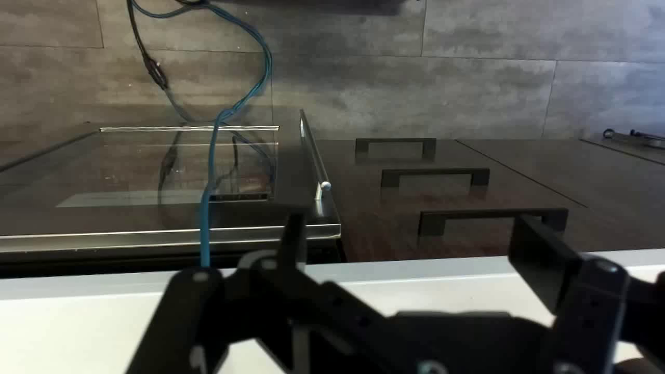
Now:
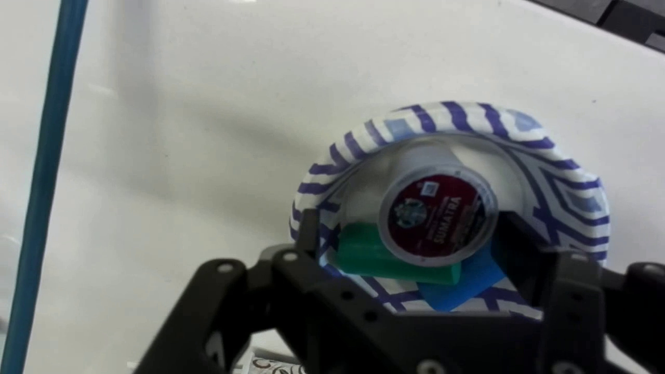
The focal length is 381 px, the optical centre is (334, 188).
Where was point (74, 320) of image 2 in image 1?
out of view
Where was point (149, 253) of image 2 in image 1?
out of view
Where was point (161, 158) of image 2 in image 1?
out of view
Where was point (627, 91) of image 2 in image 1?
[427, 293]
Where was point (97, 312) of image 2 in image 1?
out of view
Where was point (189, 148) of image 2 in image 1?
out of view
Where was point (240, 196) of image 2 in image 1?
out of view
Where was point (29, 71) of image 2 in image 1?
out of view
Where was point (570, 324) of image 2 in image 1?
on the gripper
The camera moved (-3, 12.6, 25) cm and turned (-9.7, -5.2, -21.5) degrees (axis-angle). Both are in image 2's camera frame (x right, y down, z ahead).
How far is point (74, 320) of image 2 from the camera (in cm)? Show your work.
Same point in image 1: out of view, so can't triangulate
Depth ≈ 30.0 cm
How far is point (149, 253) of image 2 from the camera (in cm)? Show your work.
Same point in image 1: out of view, so can't triangulate
Depth ≈ 25.7 cm
